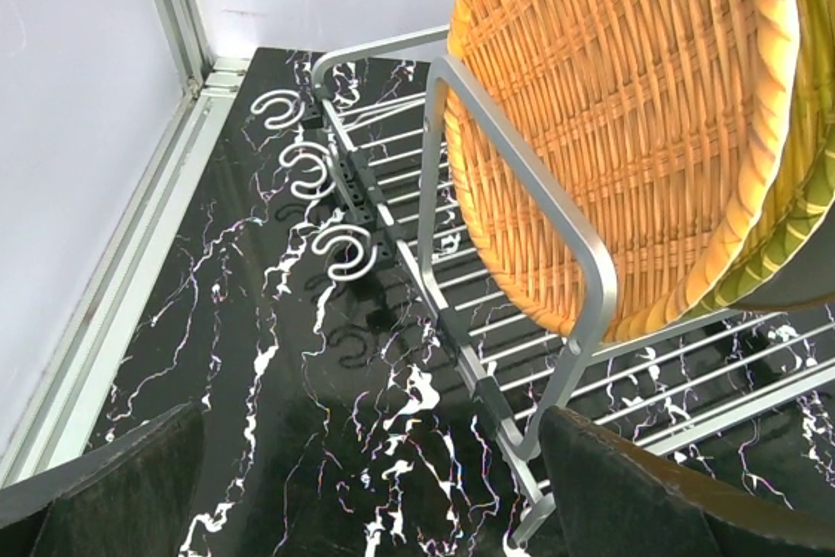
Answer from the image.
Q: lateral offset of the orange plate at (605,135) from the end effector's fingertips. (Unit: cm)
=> 8.3 to the right
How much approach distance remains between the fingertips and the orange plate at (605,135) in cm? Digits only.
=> 11.6
